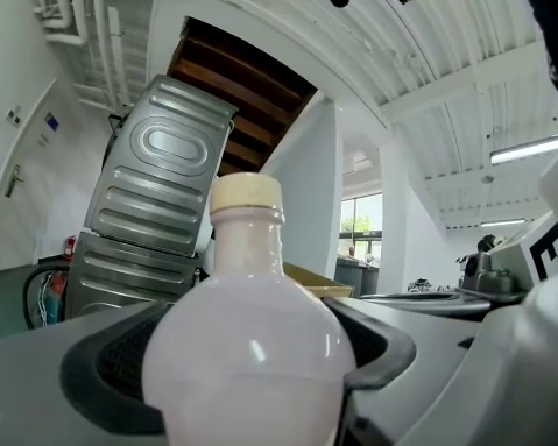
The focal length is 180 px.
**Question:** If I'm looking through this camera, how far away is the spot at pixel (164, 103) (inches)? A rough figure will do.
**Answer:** 23 in or so.

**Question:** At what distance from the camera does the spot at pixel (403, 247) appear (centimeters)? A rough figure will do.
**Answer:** Roughly 146 cm.

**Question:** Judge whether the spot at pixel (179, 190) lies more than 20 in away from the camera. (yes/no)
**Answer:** yes

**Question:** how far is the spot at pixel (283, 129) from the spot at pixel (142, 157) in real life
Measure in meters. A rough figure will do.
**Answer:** About 1.43 m.

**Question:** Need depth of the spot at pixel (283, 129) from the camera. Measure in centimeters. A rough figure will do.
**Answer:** It's 166 cm away.

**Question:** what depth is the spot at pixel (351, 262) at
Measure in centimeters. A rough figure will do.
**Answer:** Close to 140 cm.

